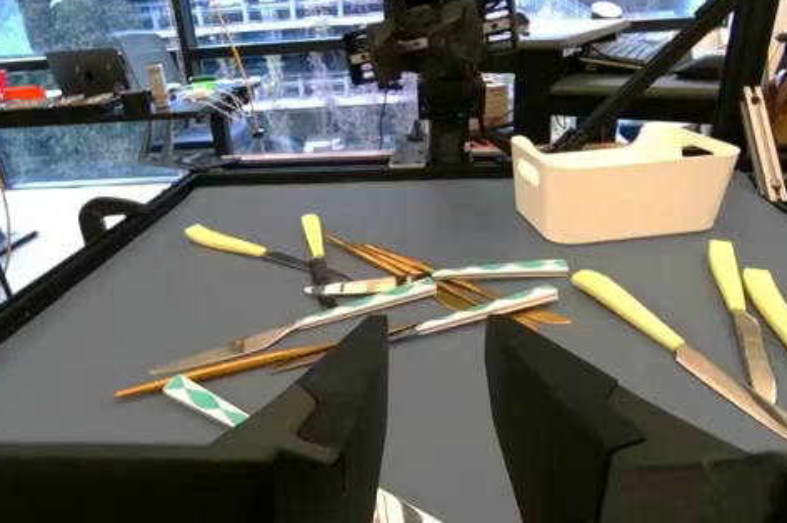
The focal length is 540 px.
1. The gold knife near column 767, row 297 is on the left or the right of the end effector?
right
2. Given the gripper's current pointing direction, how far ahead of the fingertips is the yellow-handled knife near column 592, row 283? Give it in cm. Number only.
29.9
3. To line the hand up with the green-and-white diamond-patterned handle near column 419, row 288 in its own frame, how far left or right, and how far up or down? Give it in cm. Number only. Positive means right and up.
(1.7, -13.4)
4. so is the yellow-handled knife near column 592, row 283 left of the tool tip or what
No.
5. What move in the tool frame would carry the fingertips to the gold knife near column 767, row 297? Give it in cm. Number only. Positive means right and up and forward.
(27.5, -12.0, 26.6)
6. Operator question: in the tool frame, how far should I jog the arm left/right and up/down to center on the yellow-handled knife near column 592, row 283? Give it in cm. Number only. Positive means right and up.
(15.5, -12.4)
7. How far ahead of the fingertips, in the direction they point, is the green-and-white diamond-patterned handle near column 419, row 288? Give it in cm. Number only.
31.2
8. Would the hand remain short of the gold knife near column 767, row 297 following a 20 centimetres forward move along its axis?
Yes.
